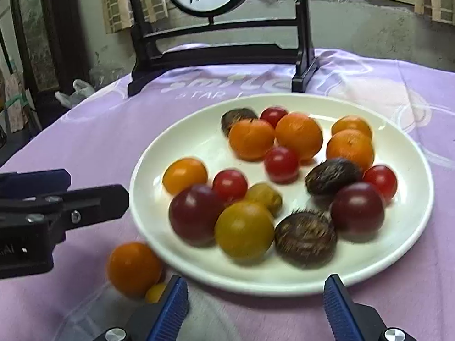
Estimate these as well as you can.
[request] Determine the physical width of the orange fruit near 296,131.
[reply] 4.5 cm
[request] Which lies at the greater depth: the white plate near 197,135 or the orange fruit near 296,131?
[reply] the white plate
